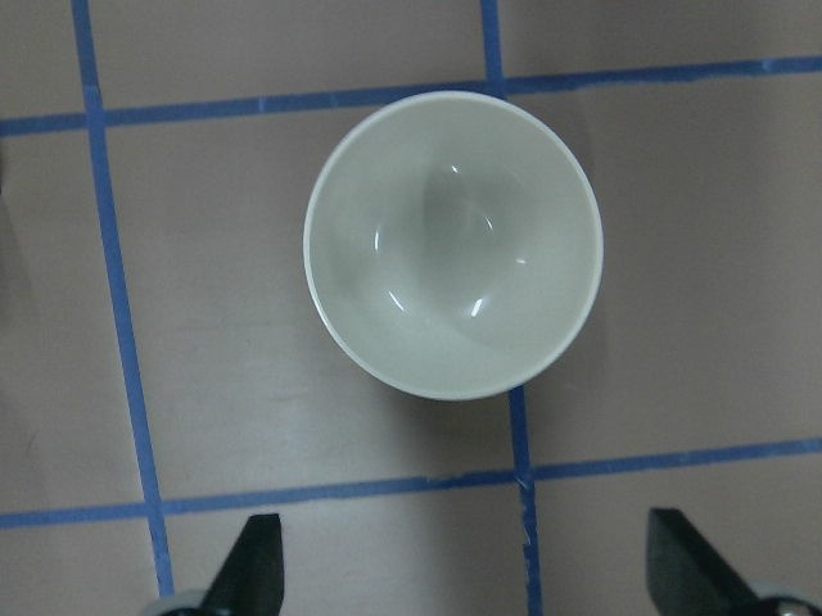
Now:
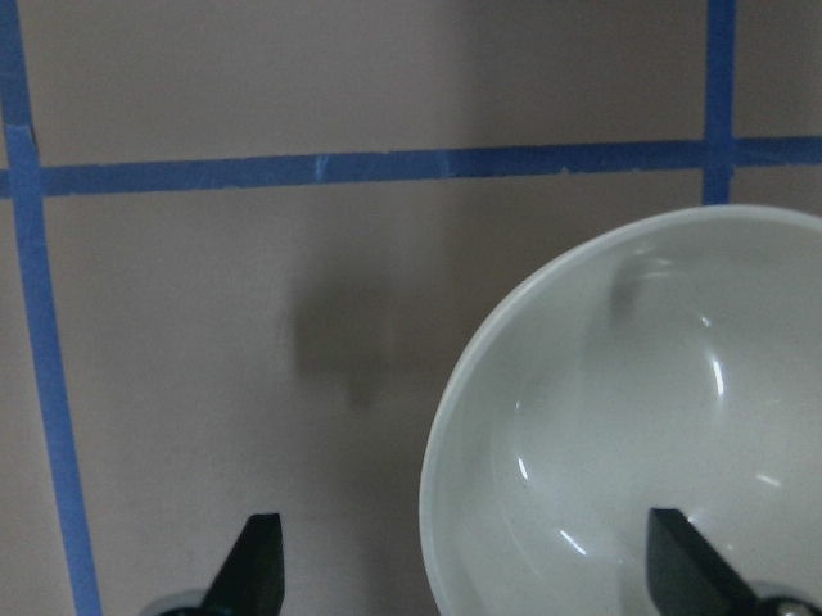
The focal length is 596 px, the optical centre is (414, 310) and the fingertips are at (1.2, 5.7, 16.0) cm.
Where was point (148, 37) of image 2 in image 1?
[161, 34]
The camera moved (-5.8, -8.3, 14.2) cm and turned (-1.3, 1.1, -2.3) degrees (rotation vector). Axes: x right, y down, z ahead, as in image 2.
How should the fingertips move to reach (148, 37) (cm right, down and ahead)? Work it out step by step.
Same point in image 1: (161, 34)
Lens distortion: small
With the camera's turn undone = (161, 34) rotated by (1.3, -1.1, 2.3) degrees = (156, 5)
Shift in y = 5 - 37 = -32 px
Pixels from centre = 5 - 310 = -305 px
Depth = (focal length · move down - pixels from centre · move ahead) / shift = (596 · (-8.3) - (-305) · 14.2) / (-32) = (-4946.8 - (-4331)) / (-32) = -615.8 / (-32) = 19.2 cm
Right of the camera = (x - centre x) · depth / focal length = (148 - 414) · 19.2 / 596 = -8.6 cm
Down from the camera = (y - centre y) · depth / focal length = (37 - 310) · 19.2 / 596 = -8.8 cm
From the fingertips = (right, down, depth) - fingertips = (-8.6, -8.8, 19.2) - (1.2, 5.7, 16.0) = (-9.8, -14.5, 3.2) cm
Between the fingers? no
